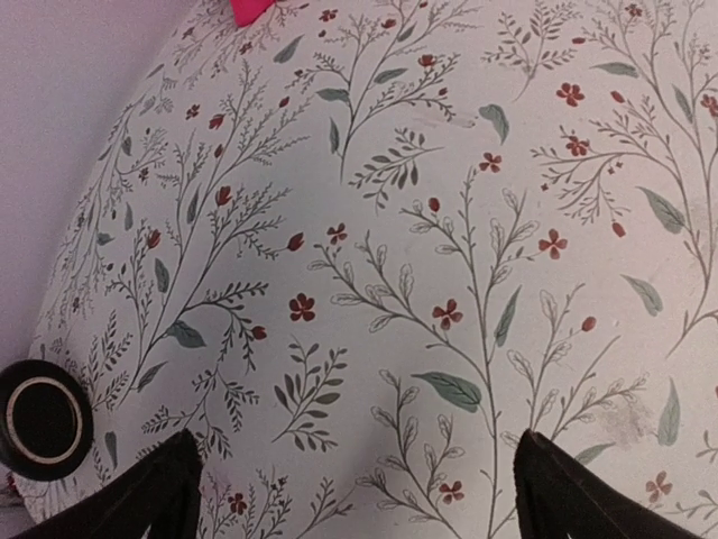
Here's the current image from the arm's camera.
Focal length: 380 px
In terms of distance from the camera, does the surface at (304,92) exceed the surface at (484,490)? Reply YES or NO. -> YES
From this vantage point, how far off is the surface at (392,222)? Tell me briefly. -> Maybe 8.0 inches.
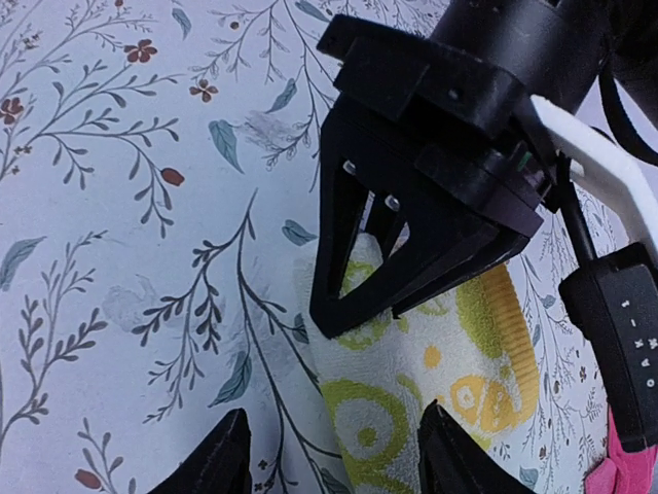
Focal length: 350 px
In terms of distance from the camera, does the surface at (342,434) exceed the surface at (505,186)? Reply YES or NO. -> YES
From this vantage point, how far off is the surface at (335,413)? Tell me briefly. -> Maybe 4.9 inches.
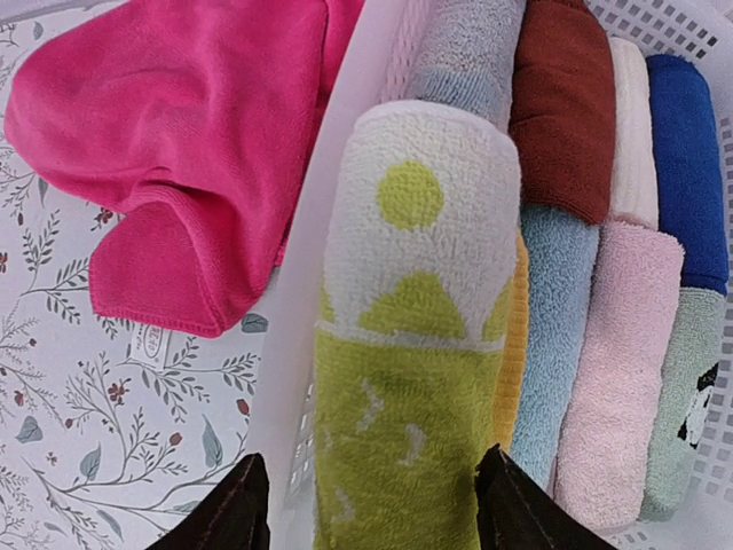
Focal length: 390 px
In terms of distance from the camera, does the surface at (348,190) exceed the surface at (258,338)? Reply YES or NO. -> NO
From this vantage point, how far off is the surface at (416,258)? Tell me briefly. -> Maybe 3.4 inches.
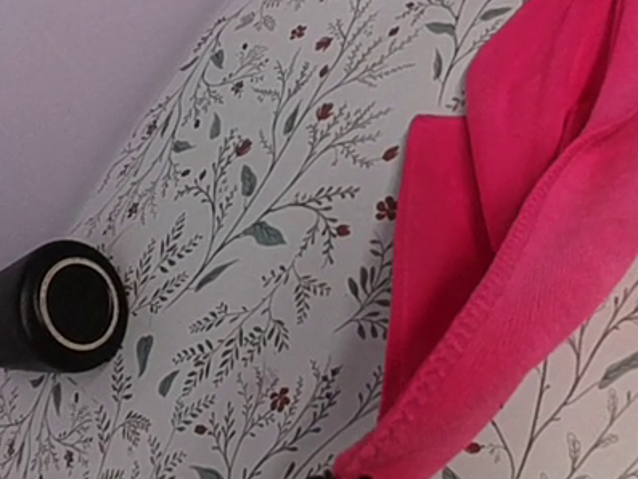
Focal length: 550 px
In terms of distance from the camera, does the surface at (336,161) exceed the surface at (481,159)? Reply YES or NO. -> YES
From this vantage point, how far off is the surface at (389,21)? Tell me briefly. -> Maybe 15.3 inches.
